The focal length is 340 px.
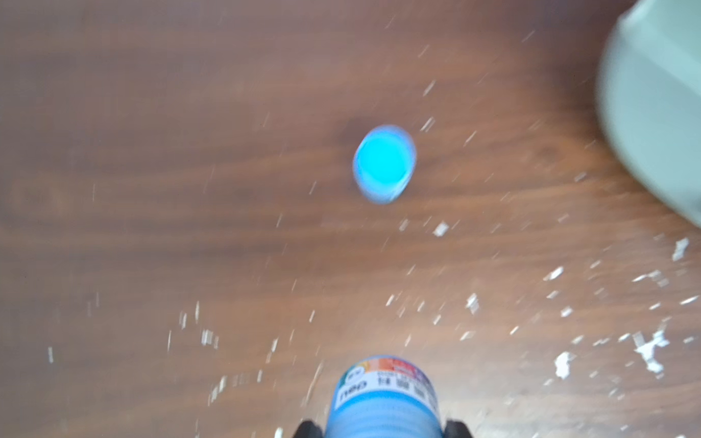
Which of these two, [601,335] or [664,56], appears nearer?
[664,56]

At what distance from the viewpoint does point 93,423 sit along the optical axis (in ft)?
0.763

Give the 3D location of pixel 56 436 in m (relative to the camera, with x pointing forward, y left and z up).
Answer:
(0.234, 0.187, -0.131)

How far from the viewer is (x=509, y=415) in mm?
210

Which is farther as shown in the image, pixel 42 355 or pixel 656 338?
pixel 42 355

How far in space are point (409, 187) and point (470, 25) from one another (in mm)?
115

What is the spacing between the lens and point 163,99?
24.8 cm

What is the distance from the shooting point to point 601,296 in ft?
0.694

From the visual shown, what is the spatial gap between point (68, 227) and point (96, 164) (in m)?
0.043

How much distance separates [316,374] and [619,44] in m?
0.232

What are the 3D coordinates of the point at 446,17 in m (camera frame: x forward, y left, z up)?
(0.236, -0.068, 0.130)

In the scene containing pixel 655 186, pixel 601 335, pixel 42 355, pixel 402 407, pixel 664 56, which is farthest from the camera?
pixel 42 355

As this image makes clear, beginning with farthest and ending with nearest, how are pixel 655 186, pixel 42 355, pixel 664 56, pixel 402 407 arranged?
pixel 42 355, pixel 655 186, pixel 664 56, pixel 402 407

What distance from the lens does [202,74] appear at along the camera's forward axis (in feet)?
0.810

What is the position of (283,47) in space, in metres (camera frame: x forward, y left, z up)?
(0.244, 0.045, 0.110)

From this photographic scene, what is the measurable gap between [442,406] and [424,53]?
0.220 metres

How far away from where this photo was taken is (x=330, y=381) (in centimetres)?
22.1

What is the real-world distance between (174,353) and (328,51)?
213 mm

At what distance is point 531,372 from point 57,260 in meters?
0.318

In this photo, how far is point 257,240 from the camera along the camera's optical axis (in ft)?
0.766

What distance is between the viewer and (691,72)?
135 mm

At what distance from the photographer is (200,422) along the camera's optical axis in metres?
0.227
